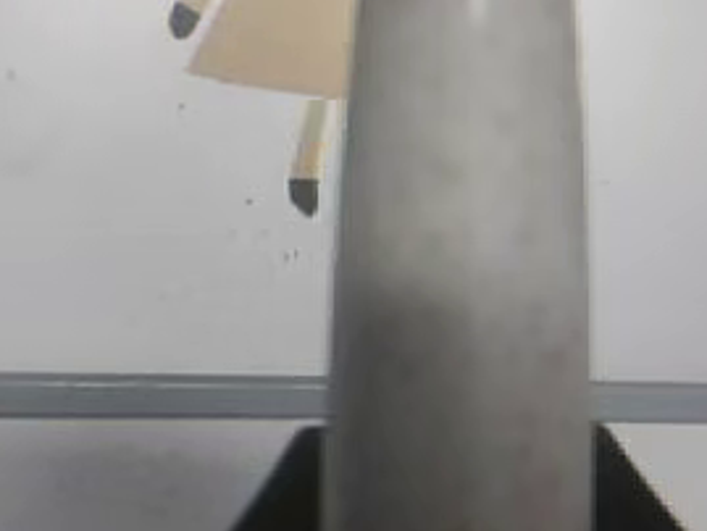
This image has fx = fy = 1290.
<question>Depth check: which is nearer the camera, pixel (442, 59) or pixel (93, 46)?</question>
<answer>pixel (442, 59)</answer>
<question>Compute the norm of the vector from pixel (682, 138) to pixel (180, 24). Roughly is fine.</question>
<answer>about 0.10 m</answer>
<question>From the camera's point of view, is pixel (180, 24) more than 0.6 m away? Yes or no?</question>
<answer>no</answer>
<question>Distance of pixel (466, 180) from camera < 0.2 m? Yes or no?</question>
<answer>yes</answer>
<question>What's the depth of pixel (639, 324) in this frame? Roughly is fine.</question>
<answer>about 0.25 m</answer>
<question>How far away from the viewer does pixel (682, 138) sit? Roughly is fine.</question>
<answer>about 0.25 m</answer>
